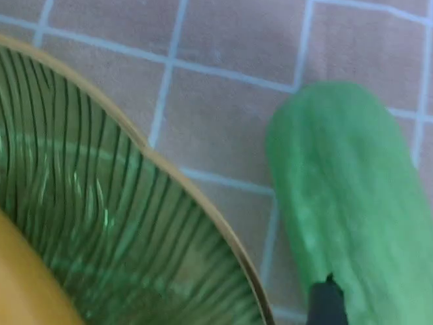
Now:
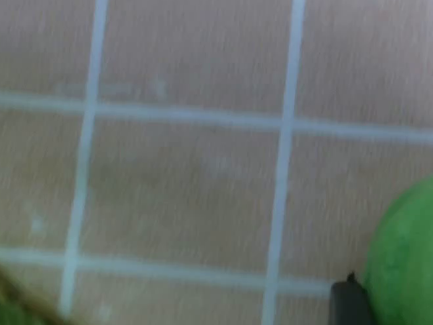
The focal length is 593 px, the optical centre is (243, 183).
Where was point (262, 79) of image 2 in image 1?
[282, 59]
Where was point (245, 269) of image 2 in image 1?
[261, 174]
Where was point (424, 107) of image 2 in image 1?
[378, 90]
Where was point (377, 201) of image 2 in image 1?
hidden
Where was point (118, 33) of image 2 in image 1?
[193, 16]
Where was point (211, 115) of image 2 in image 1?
[248, 76]
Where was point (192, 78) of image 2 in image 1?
[239, 51]
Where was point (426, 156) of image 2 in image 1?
hidden
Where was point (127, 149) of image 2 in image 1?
[192, 90]
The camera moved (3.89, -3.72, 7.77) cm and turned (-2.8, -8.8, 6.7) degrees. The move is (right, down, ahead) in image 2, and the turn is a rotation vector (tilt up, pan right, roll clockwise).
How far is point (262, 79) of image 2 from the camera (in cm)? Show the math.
In image 1: (282, 59)
Lens distortion: small
Without the rotation = (282, 59) rotated by (2.8, 8.8, -6.7) degrees = (359, 16)
Disparity in x = 359 - 262 = 97 px
Pixels from centre = 359 - 243 = 116 px
Depth = (focal length × move right - pixels from centre × move ahead) / disparity = (593 × 3.89 - 116 × 7.77) / 97 = (2306.77 - 901.32) / 97 = 1405.45 / 97 = 14.5 cm
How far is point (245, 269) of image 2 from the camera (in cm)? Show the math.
In image 1: (261, 174)
Lens distortion: small
Without the rotation = (261, 174) rotated by (2.8, 8.8, -6.7) degrees = (350, 137)
Disparity in y = 137 - 269 = -132 px
Pixels from centre = 137 - 183 = -46 px
Depth = (focal length × move down - pixels from centre × move ahead) / disparity = (593 × (-3.72) - (-46) × 7.77) / (-132) = (-2205.96 - (-357.42)) / (-132) = -1848.54 / (-132) = 14.0 cm
